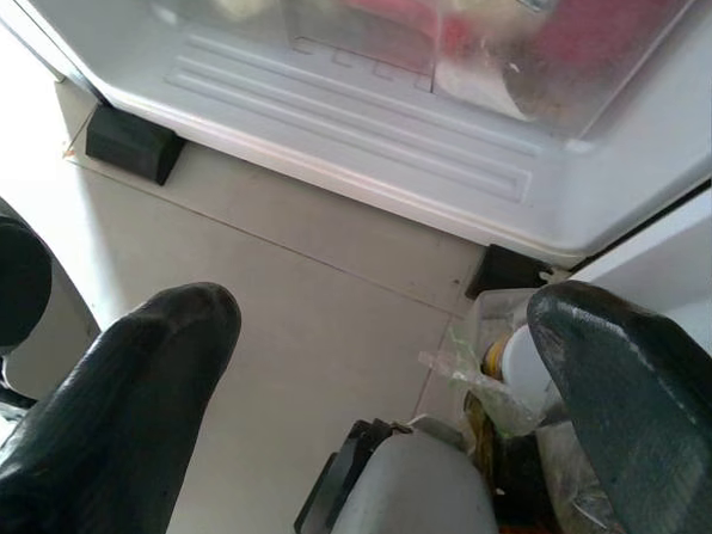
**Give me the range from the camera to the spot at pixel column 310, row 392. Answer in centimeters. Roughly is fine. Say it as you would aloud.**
fifty-six centimetres

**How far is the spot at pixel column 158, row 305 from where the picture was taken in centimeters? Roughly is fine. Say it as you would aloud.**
eight centimetres

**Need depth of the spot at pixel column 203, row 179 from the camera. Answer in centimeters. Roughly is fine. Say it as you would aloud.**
sixty-three centimetres

